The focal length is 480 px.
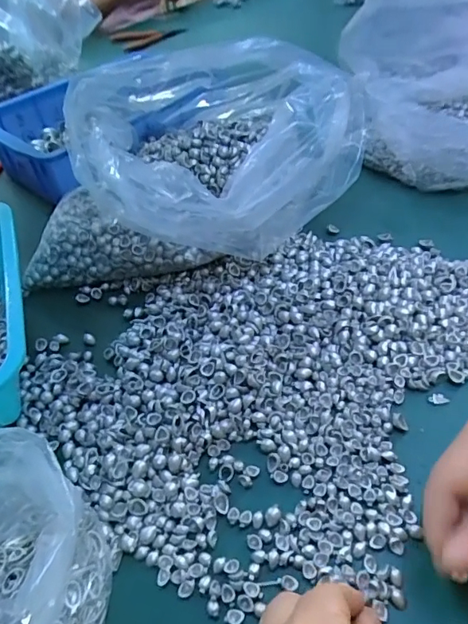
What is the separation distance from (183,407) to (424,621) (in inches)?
7.74

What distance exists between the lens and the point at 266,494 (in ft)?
1.048

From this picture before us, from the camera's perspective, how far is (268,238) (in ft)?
1.610

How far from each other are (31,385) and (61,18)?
789 millimetres

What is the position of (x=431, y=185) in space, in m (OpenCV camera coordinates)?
(0.220, -0.141, 0.539)

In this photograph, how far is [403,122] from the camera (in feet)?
1.776

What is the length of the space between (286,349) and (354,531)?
14.9 centimetres

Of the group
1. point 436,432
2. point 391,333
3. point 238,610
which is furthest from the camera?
point 391,333

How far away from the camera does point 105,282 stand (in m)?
0.488

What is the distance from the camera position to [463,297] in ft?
1.369

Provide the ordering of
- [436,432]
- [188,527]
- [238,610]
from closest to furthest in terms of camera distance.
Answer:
1. [238,610]
2. [188,527]
3. [436,432]

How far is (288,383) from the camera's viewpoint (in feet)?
1.251

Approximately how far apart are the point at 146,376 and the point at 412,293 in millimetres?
235

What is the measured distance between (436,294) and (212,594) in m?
0.292

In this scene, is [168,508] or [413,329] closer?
[168,508]

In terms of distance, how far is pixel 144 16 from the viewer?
116.1 centimetres

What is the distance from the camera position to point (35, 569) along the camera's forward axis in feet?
0.904

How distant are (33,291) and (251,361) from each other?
254 millimetres

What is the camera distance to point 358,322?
402mm

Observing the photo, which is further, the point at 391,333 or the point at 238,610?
the point at 391,333

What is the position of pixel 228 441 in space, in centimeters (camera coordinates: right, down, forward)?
(-0.4, 9.3, 34.8)

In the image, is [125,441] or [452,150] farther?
[452,150]

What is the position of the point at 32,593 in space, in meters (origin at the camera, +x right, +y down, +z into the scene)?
(-0.111, 0.155, 0.266)
